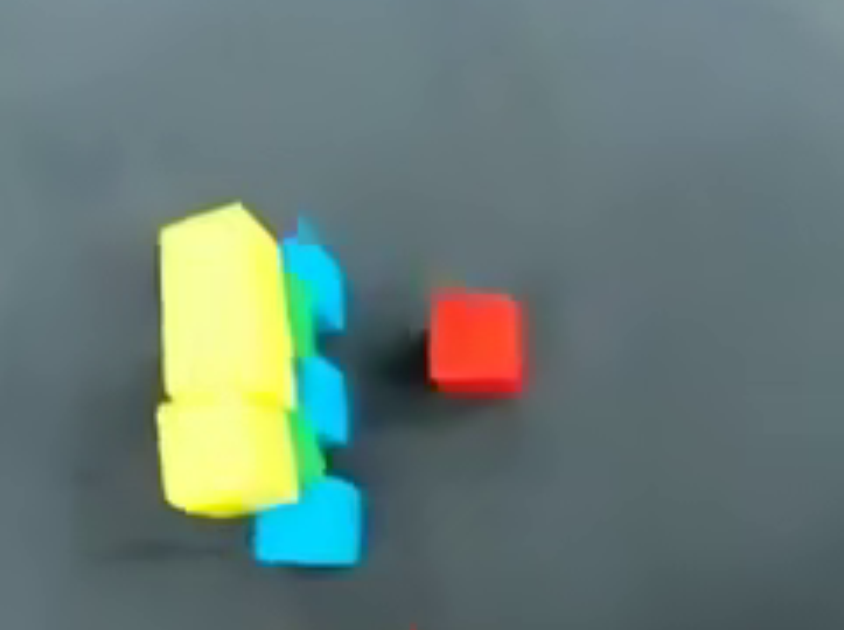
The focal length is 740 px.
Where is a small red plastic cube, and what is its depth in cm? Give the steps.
Location: (474, 323)
Endpoints: (476, 295), (476, 393)
Size in the image = 393 - 295 = 98 px
Actual size: about 3.6 cm
Depth = focal length * actual size / size in the image = 740 * 3.6 / 98 = 27.2 cm
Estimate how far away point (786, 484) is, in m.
0.239
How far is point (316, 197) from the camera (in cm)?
32.9
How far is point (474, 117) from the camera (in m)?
0.312
